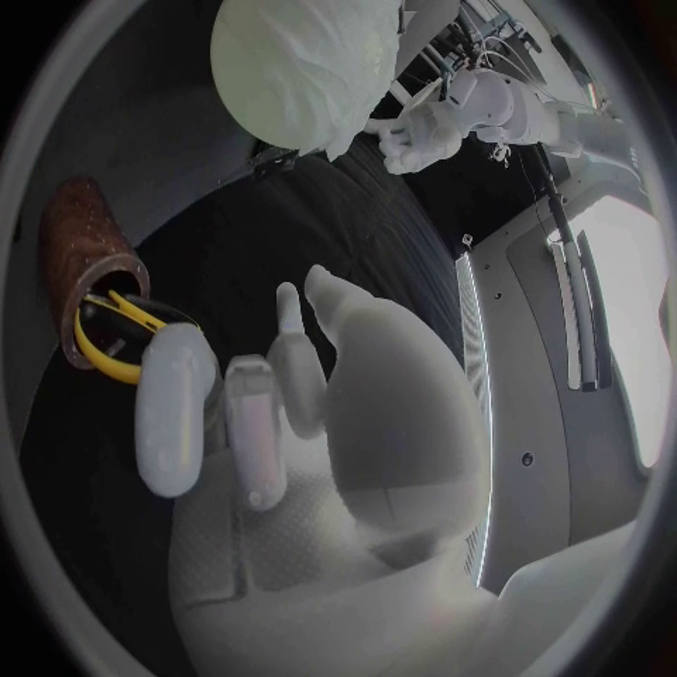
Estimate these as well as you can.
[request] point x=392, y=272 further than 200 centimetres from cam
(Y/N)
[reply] N
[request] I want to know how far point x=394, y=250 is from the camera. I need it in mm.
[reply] Its depth is about 1178 millimetres.
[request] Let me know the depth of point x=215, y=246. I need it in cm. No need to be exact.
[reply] Roughly 49 centimetres from the viewpoint.
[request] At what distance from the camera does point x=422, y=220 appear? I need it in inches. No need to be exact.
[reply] About 70 inches.
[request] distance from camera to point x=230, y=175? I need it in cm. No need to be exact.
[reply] Point x=230, y=175 sits about 25 centimetres away.
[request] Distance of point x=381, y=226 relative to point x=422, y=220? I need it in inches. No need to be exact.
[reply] That's roughly 38 inches.
